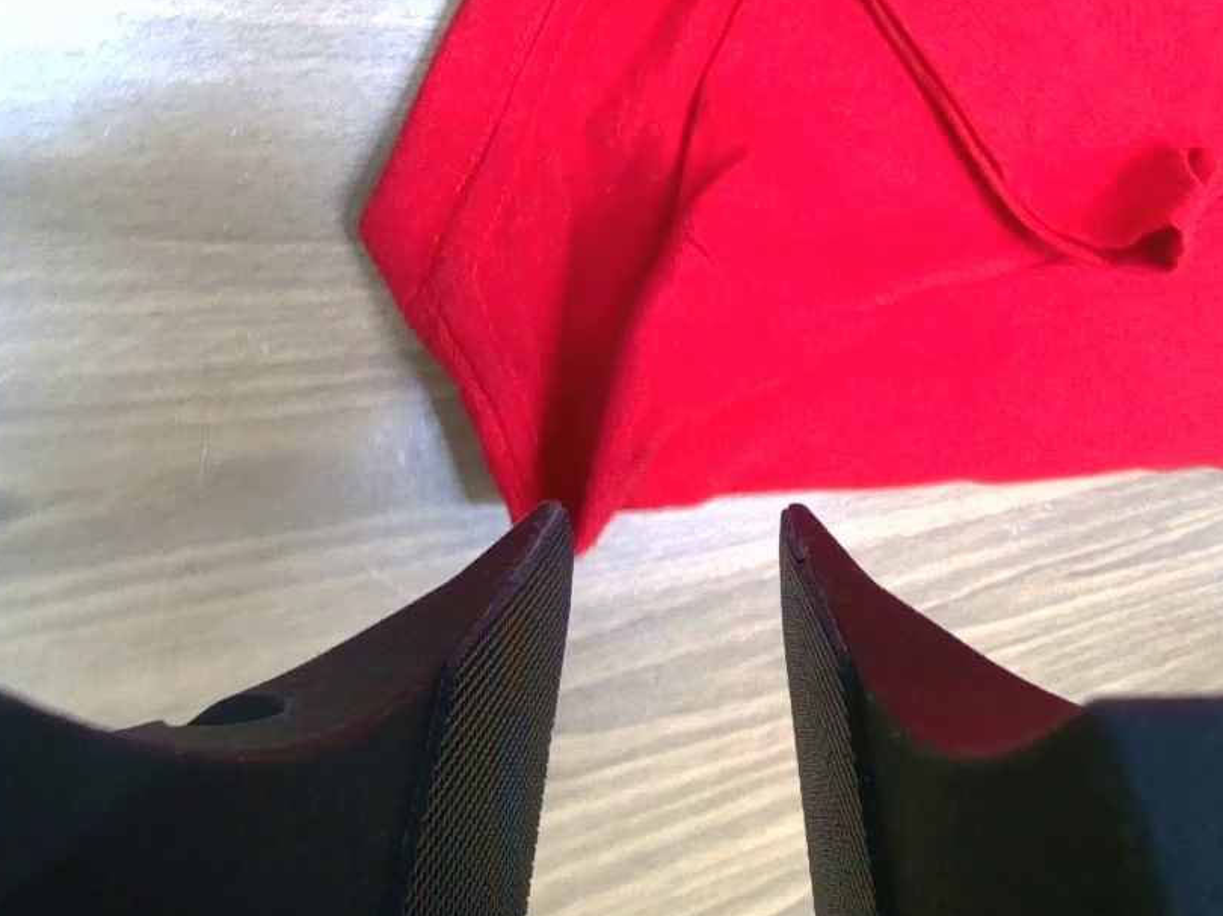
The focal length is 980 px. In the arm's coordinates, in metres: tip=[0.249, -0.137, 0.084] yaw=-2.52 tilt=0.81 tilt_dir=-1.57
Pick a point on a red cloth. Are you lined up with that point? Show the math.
Red cloth: pixel (958, 160)
Where the gripper would land if it went straight down: (514, 424)
Offset right in the image ~ 0.122 m
Offset up in the image ~ 0.053 m
Image right, in the arm's axes = (cos(yaw), sin(yaw)) = (cos(-2.52), sin(-2.52)) = (-0.813, -0.582)
Image up, in the arm's axes = (-sin(yaw), cos(yaw)) = (0.582, -0.813)
Move = offset right * image right + offset up * image up = 0.122 * (-0.813, -0.582) + 0.053 * (0.582, -0.813) = (-0.068, -0.114) m
Goal = tip + move = (0.249, -0.137) + (-0.068, -0.114) = (0.181, -0.251) m
Distance to move = sqrt((-0.068)**2 + (-0.114)**2) = 0.133 m
Lined up (within 0.02 m)? 0.133 >= 0.02, so no
